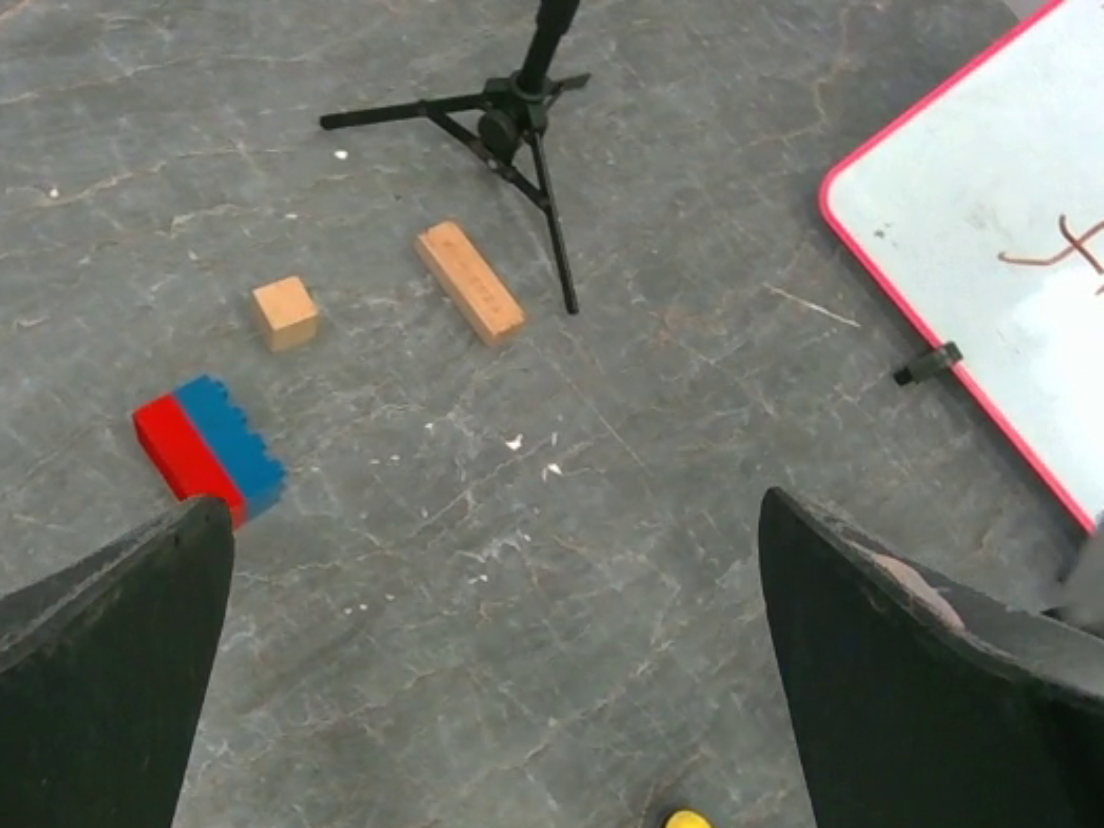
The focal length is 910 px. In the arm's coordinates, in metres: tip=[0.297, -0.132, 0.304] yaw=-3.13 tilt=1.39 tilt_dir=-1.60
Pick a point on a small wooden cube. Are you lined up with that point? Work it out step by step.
Small wooden cube: pixel (281, 300)
Spot straight below the gripper: (342, 753)
Offset right in the picture ~ -0.050 m
Offset up in the picture ~ 0.209 m
Picture right, in the arm's axes = (cos(yaw), sin(yaw)) = (cos(-3.13), sin(-3.13)) = (-1.000, -0.012)
Picture up, in the arm's axes = (-sin(yaw), cos(yaw)) = (0.012, -1.000)
Move = offset right * picture right + offset up * picture up = -0.050 * (-1.000, -0.012) + 0.209 * (0.012, -1.000) = (0.053, -0.208) m
New position = tip + move = (0.297, -0.132) + (0.053, -0.208) = (0.350, -0.340) m
Distance to move = sqrt(0.053**2 + (-0.208)**2) = 0.215 m
Lined up (within 0.02 m)? 0.215 >= 0.02, so no
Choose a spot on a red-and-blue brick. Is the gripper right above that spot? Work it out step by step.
Red-and-blue brick: pixel (207, 449)
Spot straight below the gripper: (342, 753)
Offset right in the picture ~ -0.074 m
Offset up in the picture ~ 0.122 m
Picture right, in the arm's axes = (cos(yaw), sin(yaw)) = (cos(-3.13), sin(-3.13)) = (-1.000, -0.012)
Picture up, in the arm's axes = (-sin(yaw), cos(yaw)) = (0.012, -1.000)
Move = offset right * picture right + offset up * picture up = -0.074 * (-1.000, -0.012) + 0.122 * (0.012, -1.000) = (0.075, -0.121) m
New position = tip + move = (0.297, -0.132) + (0.075, -0.121) = (0.372, -0.253) m
Distance to move = sqrt(0.075**2 + (-0.121)**2) = 0.142 m
Lined up (within 0.02 m)? 0.142 >= 0.02, so no
